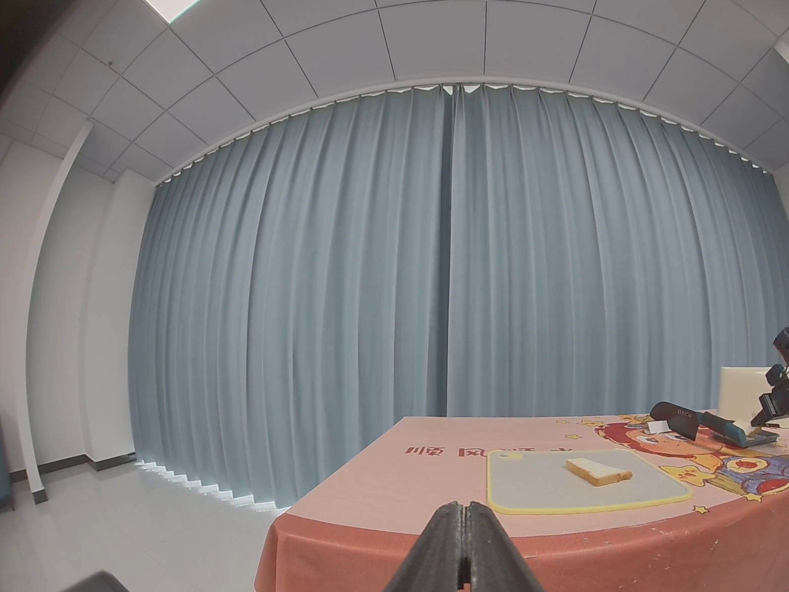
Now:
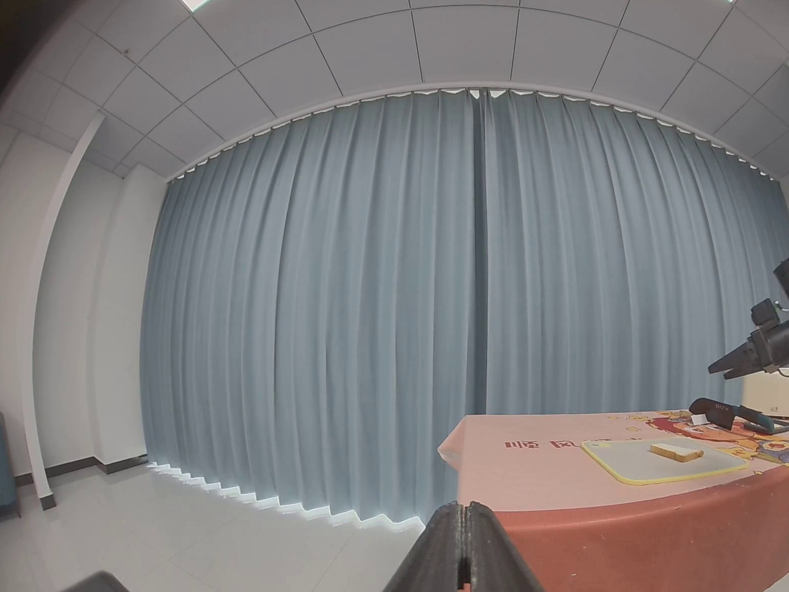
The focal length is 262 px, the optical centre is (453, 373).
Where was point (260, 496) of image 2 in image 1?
[236, 494]
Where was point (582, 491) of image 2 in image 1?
[428, 512]
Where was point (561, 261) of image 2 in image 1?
[529, 257]
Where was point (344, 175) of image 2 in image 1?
[315, 176]
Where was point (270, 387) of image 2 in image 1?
[243, 387]
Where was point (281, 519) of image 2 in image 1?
[255, 516]
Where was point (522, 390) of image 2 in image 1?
[486, 390]
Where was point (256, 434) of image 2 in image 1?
[231, 432]
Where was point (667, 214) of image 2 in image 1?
[648, 206]
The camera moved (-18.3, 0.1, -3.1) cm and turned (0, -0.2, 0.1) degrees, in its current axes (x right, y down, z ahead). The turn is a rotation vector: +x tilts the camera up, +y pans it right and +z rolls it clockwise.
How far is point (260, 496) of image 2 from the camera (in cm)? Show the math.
Match in image 1: (236, 494)
Lens distortion: too large to triangulate
Depth ≈ 141.8 cm
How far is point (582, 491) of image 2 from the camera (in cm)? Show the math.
Match in image 1: (428, 512)
Lens distortion: too large to triangulate
Depth ≈ 28.5 cm
